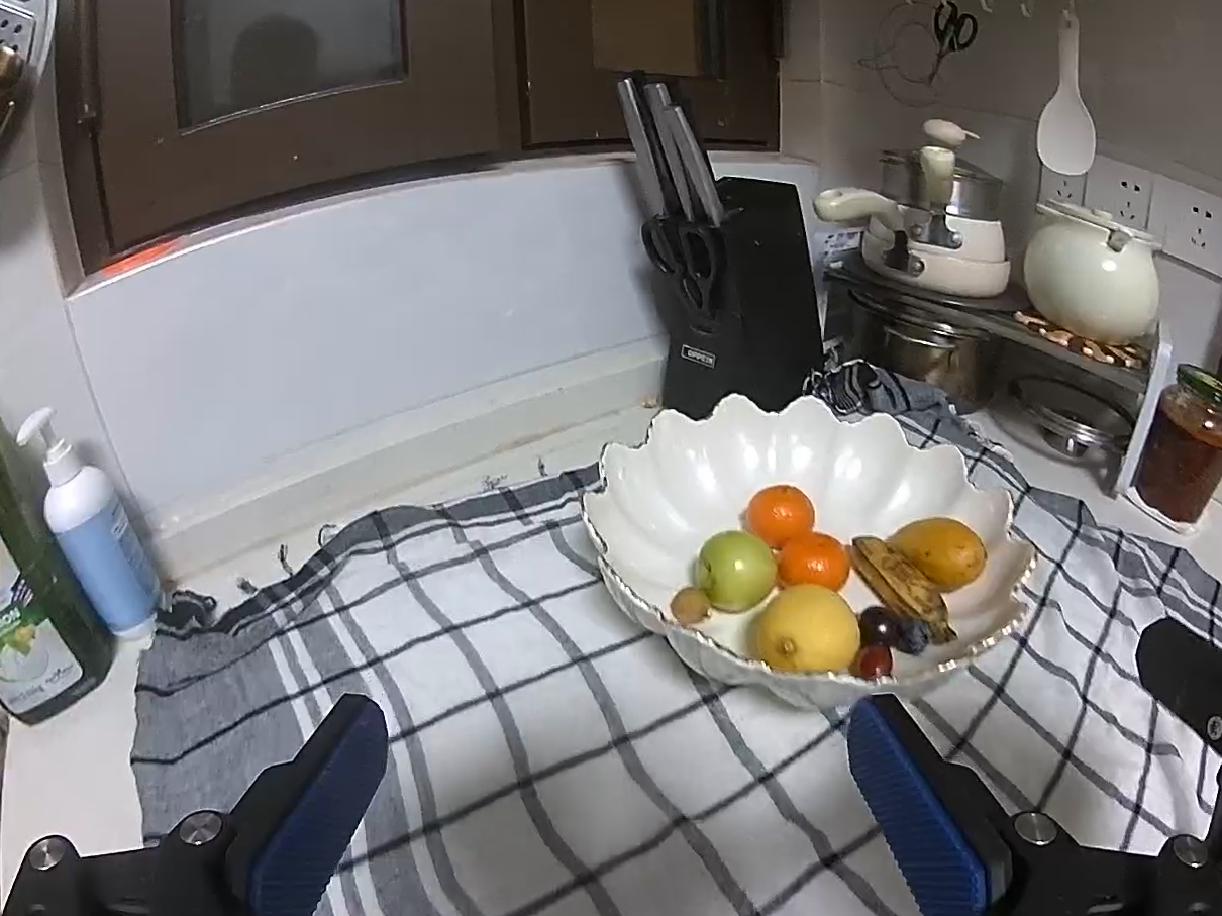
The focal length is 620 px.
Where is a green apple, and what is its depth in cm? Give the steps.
Position in the image: (733, 561)
Endpoints: (705, 594), (765, 544)
Size in the image = √((765 - 705)² + (594 - 544)²) = 78 px
Real size ≈ 4.6 cm
Depth = focal length × real size / size in the image = 620 × 4.6 / 78 = 36.6 cm
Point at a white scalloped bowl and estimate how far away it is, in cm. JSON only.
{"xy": [677, 488], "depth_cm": 45.2}
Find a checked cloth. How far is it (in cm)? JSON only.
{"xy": [615, 907], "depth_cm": 23.9}
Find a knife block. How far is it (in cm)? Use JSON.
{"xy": [761, 342], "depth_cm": 54.4}
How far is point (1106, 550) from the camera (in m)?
0.388
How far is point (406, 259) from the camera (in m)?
0.443
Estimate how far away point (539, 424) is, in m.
0.579
